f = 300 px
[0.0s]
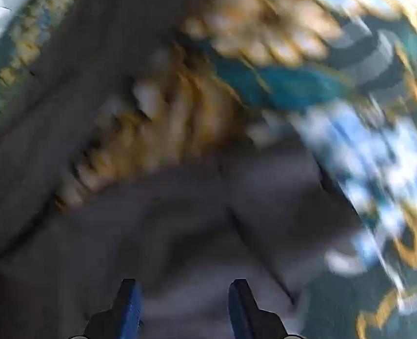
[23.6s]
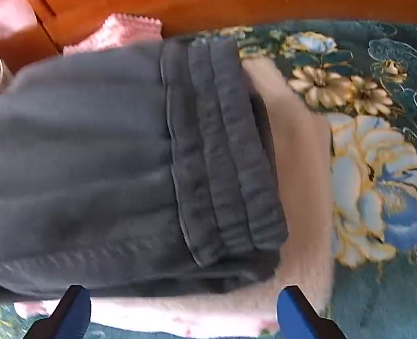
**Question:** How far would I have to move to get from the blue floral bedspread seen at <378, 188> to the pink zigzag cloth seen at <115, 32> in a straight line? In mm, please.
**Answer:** 450 mm

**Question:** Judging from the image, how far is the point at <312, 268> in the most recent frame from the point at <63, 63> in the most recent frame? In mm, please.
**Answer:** 214 mm

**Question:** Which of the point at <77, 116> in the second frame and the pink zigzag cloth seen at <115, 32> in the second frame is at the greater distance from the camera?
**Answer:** the pink zigzag cloth seen at <115, 32> in the second frame

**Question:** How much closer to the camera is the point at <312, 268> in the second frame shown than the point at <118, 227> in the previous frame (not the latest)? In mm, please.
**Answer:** 27 mm

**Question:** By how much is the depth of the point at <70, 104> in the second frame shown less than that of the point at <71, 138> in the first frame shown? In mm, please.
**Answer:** 68 mm

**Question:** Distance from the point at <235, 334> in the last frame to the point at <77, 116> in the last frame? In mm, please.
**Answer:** 211 mm

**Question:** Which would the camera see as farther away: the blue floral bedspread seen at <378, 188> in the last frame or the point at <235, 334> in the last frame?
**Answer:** the blue floral bedspread seen at <378, 188> in the last frame

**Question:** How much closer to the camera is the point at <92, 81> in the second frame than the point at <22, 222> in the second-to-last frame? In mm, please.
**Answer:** 56 mm

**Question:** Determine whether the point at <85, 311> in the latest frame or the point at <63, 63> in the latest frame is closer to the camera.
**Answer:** the point at <85, 311> in the latest frame

